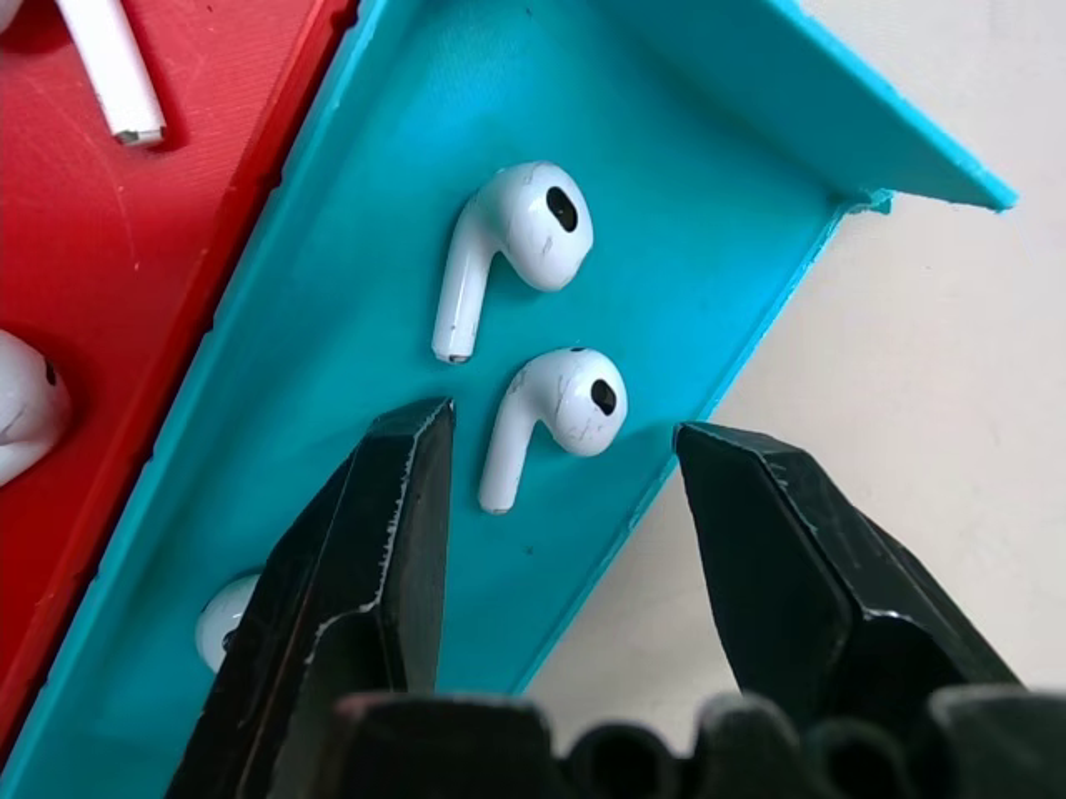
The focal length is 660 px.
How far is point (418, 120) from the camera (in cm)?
8.9
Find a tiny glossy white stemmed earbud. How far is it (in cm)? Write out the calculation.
Position in the image: (552, 416)
Opposite edges: (486, 456), (620, 373)
Apparent span = √((620 − 486)² + (456 − 373)²) = 158 px
Actual span ≈ 2.4 cm
Distance from the camera = focal length × actual span / apparent span = 660 × 2.4 / 158 = 10.0 cm
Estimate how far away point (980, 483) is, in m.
0.128
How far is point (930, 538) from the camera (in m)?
0.130
